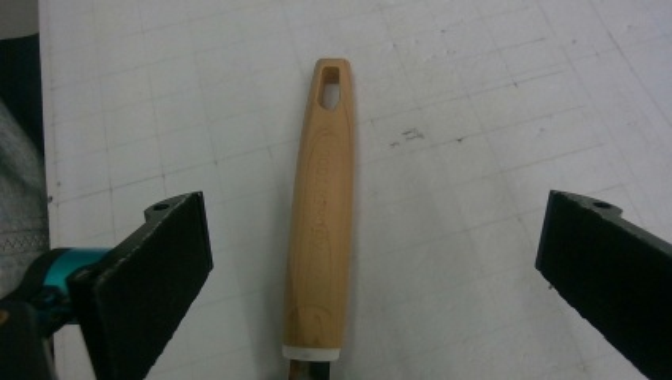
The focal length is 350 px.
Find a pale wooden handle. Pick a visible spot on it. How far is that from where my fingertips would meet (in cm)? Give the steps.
Where the fingertips would meet: pixel (362, 209), depth ~ 11.2 cm
Pale wooden handle: pixel (316, 290), depth ~ 11.7 cm
Forward = object depth - fingertip depth = 11.7 - 11.2 = 0.5 cm
Right of the fingertips ~ -1.5 cm
Down from the fingertips ~ 2.8 cm
Distance = sqrt(forward**2 + right**2 + down**2) = sqrt(0.5**2 + (-1.5)**2 + 2.8**2) = 3.2 cm
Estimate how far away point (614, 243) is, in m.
0.066
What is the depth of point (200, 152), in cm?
15.4
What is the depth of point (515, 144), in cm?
15.1
